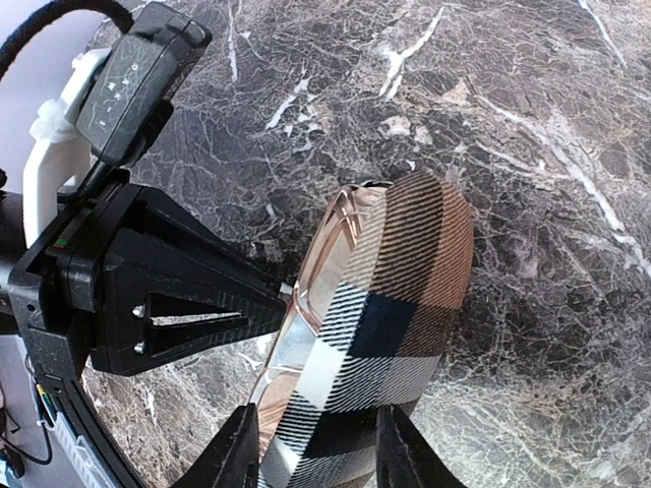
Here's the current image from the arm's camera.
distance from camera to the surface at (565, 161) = 0.13 m
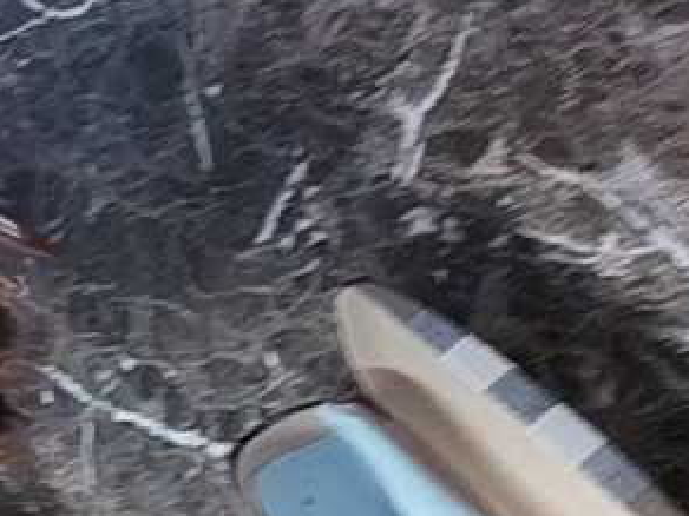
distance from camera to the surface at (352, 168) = 0.32 m
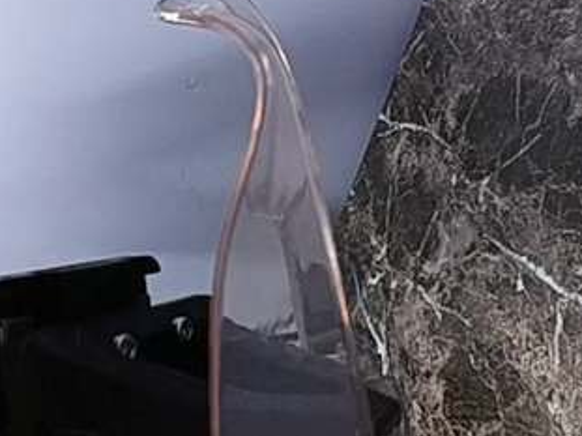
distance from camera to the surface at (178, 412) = 0.13 m
